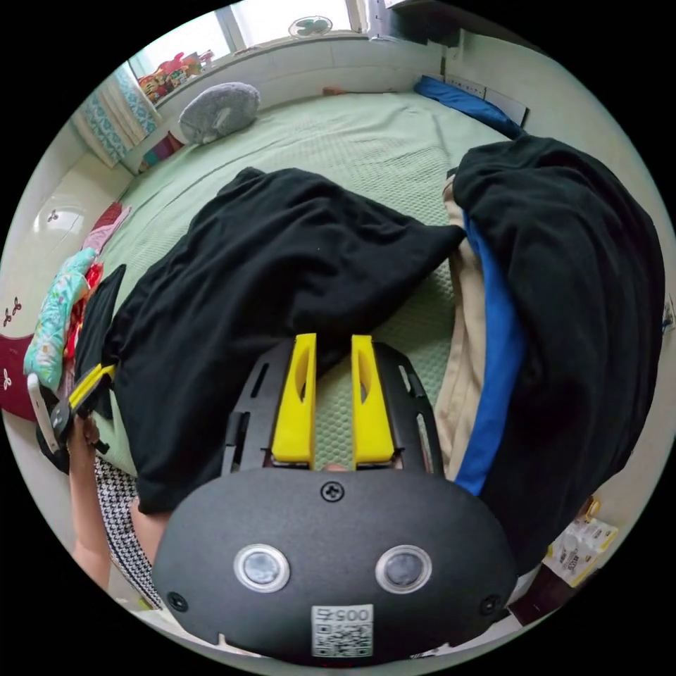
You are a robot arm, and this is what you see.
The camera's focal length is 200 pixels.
is point (418,357) closer than 20 centimetres to the camera
Return JSON.
=> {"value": true}
How far is point (417,410) from where the picture was taken in centimeters? Return JSON.
=> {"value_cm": 7.3}
Looking at this photo, is point (238,429) or point (285,217) farther from where the picture was taken? Return JSON.
=> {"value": "point (285,217)"}
How far away from the viewer does point (493,379) sit in centimeters? Return JSON.
=> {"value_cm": 8.3}
How far off is point (425,408) from whoever took this picture in centimeters? Return JSON.
=> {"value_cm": 7.4}
What is the distance between the camera and point (510,365) in centimeters? Return JSON.
=> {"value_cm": 7.5}
What's the straight distance from point (510,365) over to point (285,217) in centimeters? Return JSON.
=> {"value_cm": 21.8}
I want to know how far point (493,379) is from point (238,429). (Unit: centimeters) Return JSON.
=> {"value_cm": 12.1}
